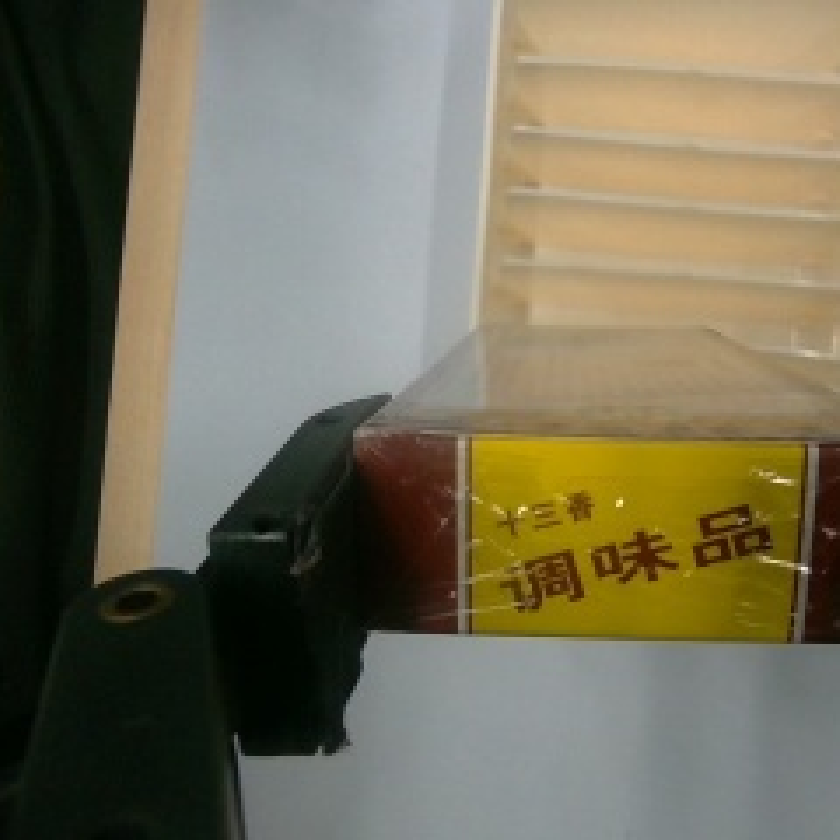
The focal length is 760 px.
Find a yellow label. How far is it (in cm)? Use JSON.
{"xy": [635, 533], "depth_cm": 8.0}
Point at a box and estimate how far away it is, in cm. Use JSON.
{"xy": [628, 488], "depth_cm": 7.9}
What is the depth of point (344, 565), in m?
0.080
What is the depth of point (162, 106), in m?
0.328
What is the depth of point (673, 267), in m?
0.277
